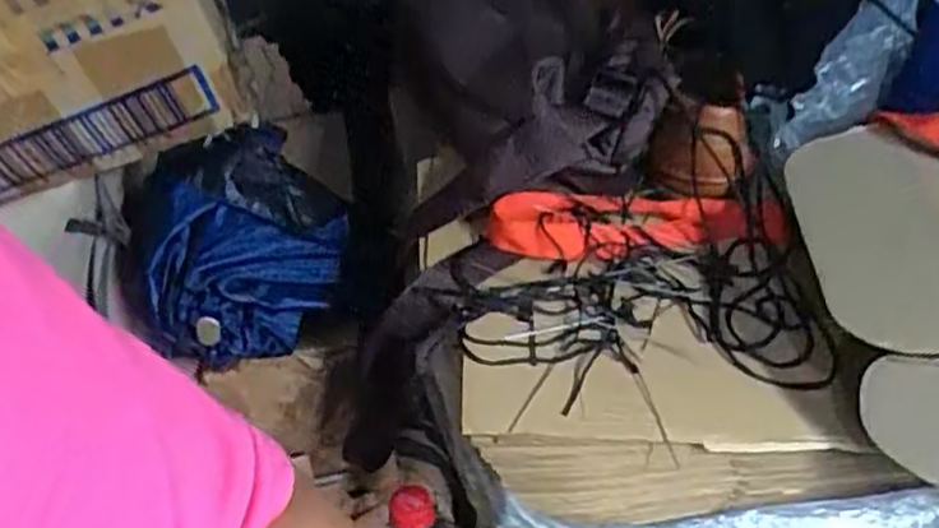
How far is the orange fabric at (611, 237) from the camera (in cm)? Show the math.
Endpoints: (485, 225), (786, 225)
Physical size ≈ 18.4 cm
Size in pixels = 786 - 485 = 301 px
Focal length ≈ 840 px
Distance from the camera = focal length · physical size / size in pixels = 840 · 18.4 / 301 = 51.3 cm
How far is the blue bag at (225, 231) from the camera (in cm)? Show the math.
Endpoints: (236, 126), (234, 363)
Physical size ≈ 15.7 cm
Size in pixels = √((236 - 234)² + (363 - 126)²) = 237 px
Distance from the camera = focal length · physical size / size in pixels = 840 · 15.7 / 237 = 55.6 cm
